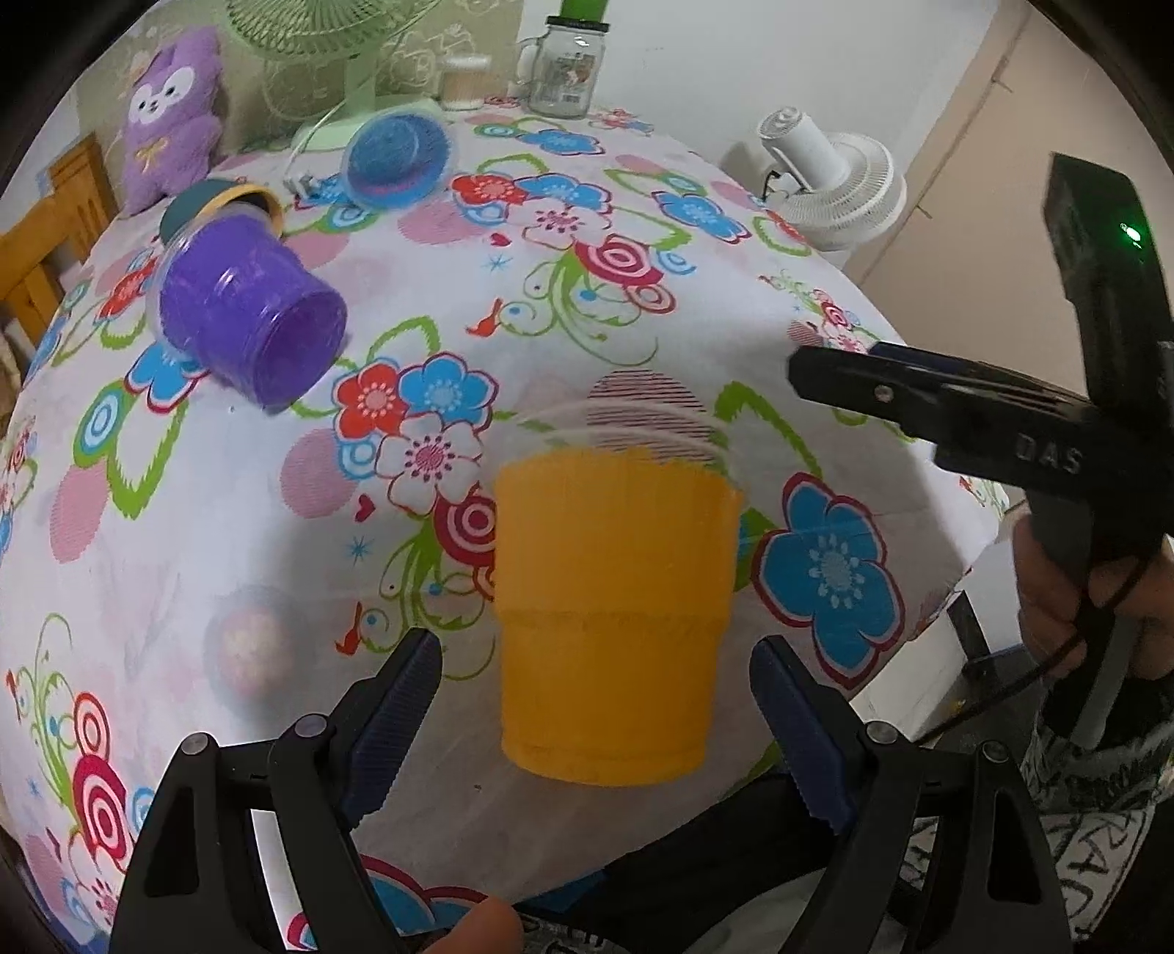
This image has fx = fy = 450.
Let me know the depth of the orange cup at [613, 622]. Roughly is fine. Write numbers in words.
Nine centimetres.
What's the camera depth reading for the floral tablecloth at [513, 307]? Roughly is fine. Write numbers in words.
Twenty centimetres.
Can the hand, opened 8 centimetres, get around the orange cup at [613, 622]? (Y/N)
Y.
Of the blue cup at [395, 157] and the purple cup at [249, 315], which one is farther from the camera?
The blue cup.
